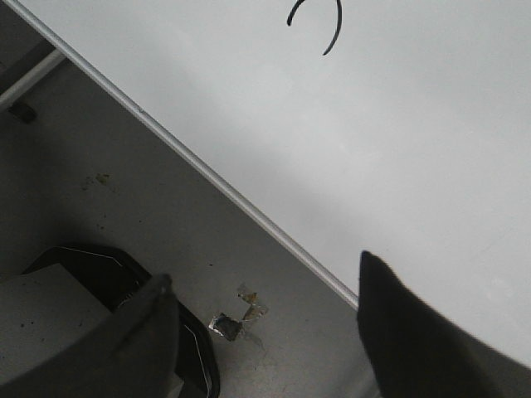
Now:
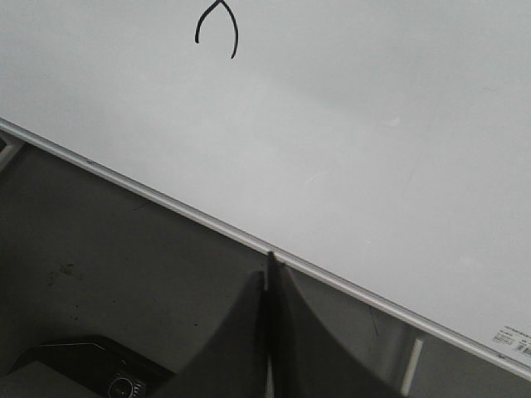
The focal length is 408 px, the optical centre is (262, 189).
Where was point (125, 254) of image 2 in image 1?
[160, 179]
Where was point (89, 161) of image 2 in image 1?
[141, 110]
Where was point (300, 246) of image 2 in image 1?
[337, 264]
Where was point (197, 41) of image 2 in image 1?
[288, 24]
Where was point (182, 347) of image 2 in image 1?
[193, 281]
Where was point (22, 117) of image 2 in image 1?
[83, 44]
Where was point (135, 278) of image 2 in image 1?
[164, 205]
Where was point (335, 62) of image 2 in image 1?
[446, 99]
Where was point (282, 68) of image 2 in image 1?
[379, 85]
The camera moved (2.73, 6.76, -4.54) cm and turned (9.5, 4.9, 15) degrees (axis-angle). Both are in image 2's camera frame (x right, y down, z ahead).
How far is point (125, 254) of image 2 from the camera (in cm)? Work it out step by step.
Match in image 1: (160, 179)
Lens distortion: small
Without the rotation = (160, 179) rotated by (-9.5, -4.9, -15) degrees = (130, 280)
Shift in y = 280 − 254 = 26 px
Pixels from centre = 280 − 189 = 91 px
Depth = (focal length × move down − pixels from centre × move ahead) / shift = (408 × 6.76 − 91 × (-4.54)) / 26 = (2758.08 − (-413.14)) / 26 = 3171.22 / 26 = 122.0 cm
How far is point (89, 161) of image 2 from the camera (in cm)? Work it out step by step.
Match in image 1: (141, 110)
Lens distortion: small
Without the rotation = (141, 110) rotated by (-9.5, -4.9, -15) degrees = (96, 216)
Shift in y = 216 − 161 = 55 px
Pixels from centre = 216 − 189 = 27 px
Depth = (focal length × move down − pixels from centre × move ahead) / shift = (408 × 6.76 − 27 × (-4.54)) / 55 = (2758.08 − (-122.58)) / 55 = 2880.66 / 55 = 52.4 cm
